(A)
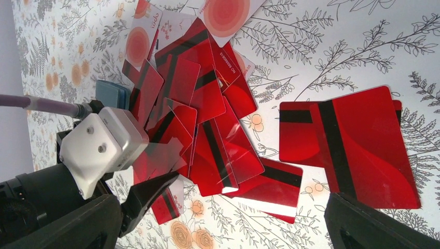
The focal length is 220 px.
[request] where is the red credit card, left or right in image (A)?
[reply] Right
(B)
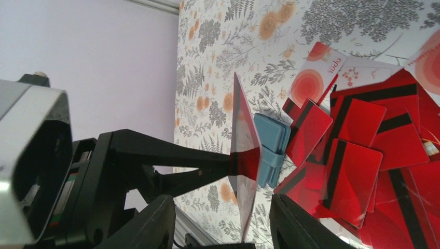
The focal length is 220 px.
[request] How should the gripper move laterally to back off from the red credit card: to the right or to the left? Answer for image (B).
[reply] Left
